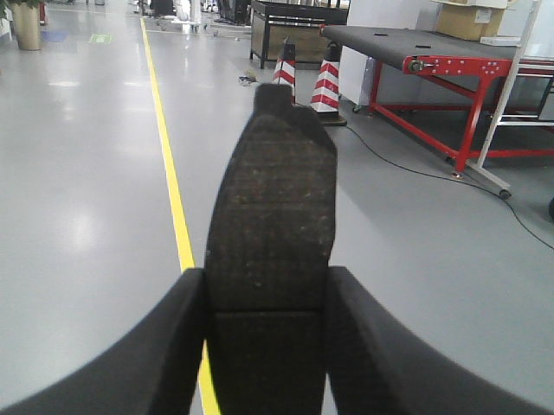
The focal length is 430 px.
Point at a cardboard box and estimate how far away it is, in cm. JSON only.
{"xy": [464, 22], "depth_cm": 327.5}
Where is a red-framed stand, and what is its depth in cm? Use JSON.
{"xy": [428, 68], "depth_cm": 239.6}
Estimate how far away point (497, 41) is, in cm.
311.4
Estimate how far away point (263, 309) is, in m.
0.115
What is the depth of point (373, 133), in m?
3.571
